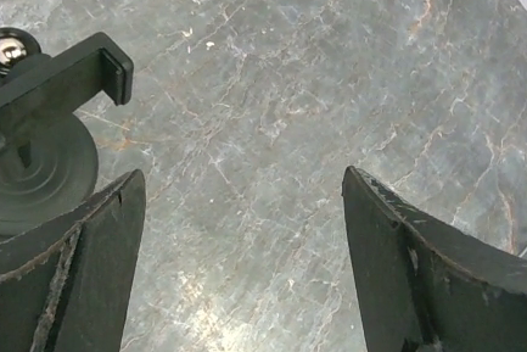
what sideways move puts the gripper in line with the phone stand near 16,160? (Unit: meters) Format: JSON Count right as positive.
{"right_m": -0.096}
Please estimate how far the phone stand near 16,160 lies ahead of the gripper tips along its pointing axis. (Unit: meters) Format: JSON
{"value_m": 0.033}
